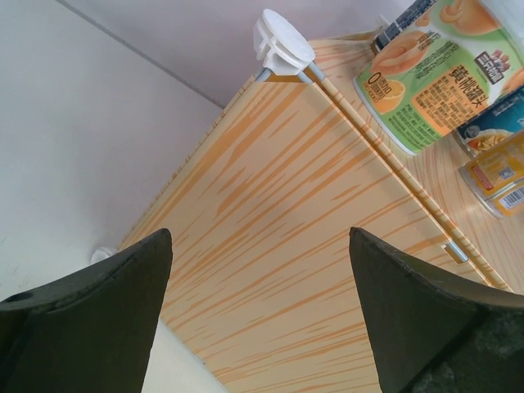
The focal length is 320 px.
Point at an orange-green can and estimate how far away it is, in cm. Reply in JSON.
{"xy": [455, 60], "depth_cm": 18.0}
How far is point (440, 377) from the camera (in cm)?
7.5
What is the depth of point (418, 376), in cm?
8.4
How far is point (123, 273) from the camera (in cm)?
9.8
